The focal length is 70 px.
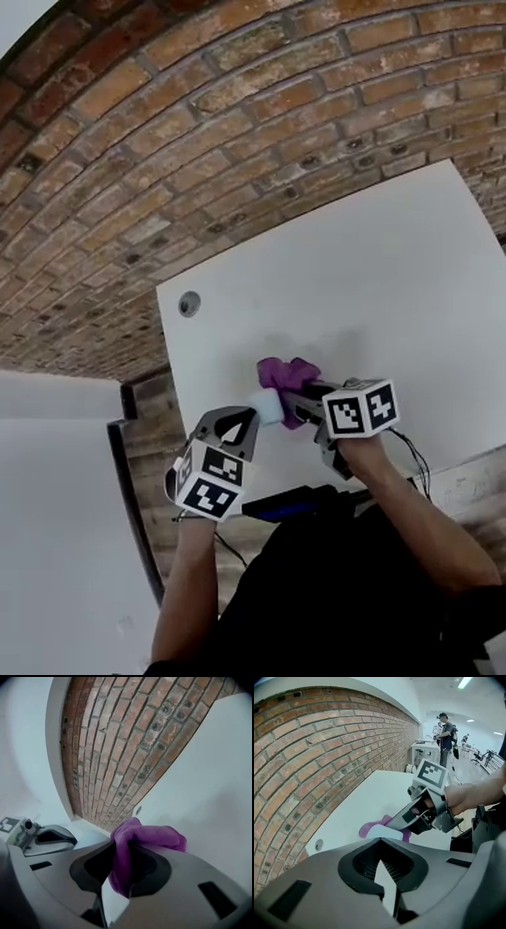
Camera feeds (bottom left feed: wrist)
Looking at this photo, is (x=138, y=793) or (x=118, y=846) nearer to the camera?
(x=118, y=846)

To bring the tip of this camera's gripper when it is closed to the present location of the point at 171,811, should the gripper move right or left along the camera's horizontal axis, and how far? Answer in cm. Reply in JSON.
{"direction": "right", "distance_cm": 15.1}

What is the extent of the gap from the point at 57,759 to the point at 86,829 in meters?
1.035

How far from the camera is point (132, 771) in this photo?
1.310 feet

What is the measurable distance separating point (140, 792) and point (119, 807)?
0.253 metres

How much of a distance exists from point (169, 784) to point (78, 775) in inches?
24.89

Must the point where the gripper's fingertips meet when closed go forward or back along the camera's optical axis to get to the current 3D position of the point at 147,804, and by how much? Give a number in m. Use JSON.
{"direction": "forward", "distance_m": 0.287}

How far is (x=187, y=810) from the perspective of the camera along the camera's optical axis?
5.88 inches

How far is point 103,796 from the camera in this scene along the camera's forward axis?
1.983 ft

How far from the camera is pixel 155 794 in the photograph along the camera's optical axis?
0.356m

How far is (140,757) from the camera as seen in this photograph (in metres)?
0.334

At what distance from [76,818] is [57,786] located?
76.3 cm

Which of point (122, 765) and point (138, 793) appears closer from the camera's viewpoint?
point (122, 765)

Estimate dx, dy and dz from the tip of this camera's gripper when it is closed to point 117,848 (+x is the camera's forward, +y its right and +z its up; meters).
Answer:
(-0.011, 0.003, -0.009)

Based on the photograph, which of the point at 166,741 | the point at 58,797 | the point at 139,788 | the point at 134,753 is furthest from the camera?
the point at 58,797

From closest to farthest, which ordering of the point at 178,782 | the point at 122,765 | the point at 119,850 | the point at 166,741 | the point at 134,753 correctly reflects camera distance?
the point at 119,850 < the point at 178,782 < the point at 166,741 < the point at 134,753 < the point at 122,765

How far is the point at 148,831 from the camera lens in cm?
9.8

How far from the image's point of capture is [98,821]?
3.215 ft

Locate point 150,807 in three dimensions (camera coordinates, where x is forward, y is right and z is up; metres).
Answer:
(0.350, 0.115, -0.022)

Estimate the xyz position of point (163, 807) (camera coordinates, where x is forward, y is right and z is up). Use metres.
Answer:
(0.245, 0.133, -0.016)

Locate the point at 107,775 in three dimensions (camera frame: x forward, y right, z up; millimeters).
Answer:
(460, -119, 180)

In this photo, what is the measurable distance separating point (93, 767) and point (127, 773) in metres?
0.235

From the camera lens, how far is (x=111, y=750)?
0.344 meters

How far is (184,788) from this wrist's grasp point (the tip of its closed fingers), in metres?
0.228

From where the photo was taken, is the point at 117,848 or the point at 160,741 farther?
the point at 160,741

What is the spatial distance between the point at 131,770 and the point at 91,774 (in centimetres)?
28.9

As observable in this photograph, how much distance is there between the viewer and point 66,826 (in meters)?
0.975
